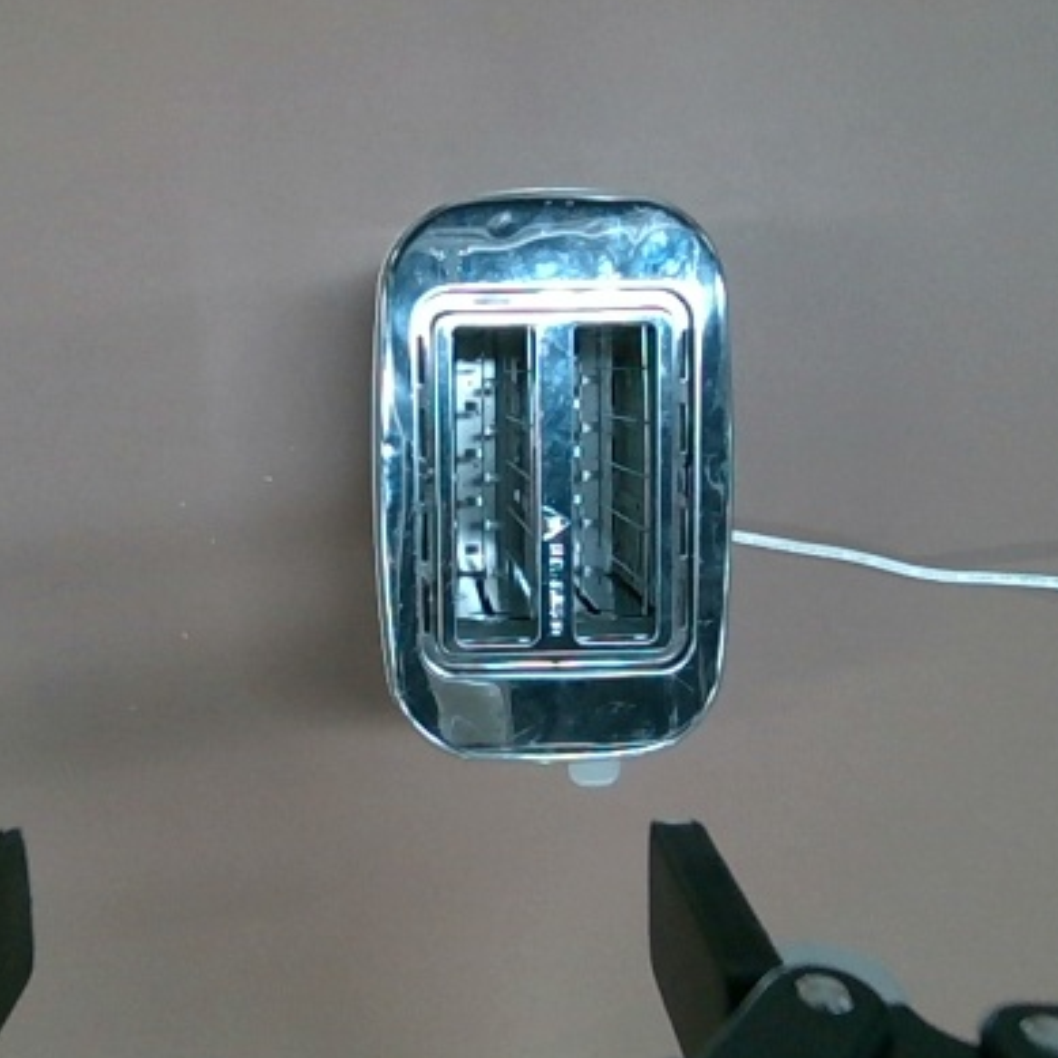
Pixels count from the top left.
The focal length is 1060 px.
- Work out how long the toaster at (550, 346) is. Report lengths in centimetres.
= 24.6
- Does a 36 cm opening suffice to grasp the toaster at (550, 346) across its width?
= Yes
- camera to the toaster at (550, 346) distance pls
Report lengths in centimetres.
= 44.6
